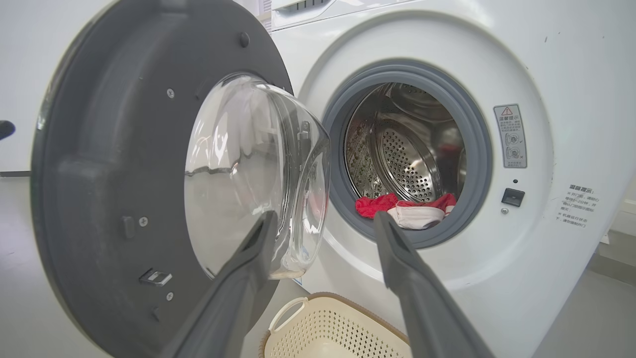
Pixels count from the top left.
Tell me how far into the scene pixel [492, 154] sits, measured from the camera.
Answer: Roughly 321 mm from the viewpoint.
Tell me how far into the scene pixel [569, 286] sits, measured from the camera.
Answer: Roughly 278 mm from the viewpoint.
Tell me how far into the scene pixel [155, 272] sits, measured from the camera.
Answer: Roughly 184 mm from the viewpoint.
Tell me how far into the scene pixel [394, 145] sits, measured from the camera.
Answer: Roughly 797 mm from the viewpoint.
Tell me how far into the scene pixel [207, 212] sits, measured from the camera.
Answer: Roughly 224 mm from the viewpoint.
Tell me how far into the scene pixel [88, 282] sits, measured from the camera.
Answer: Roughly 149 mm from the viewpoint.
